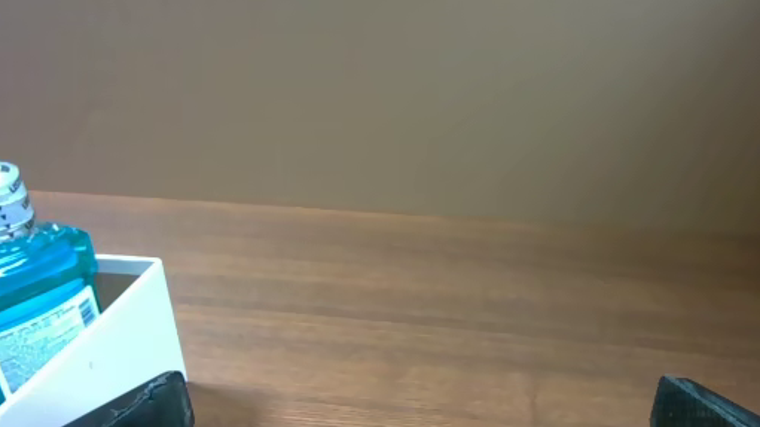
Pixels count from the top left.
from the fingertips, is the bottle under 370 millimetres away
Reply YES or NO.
YES
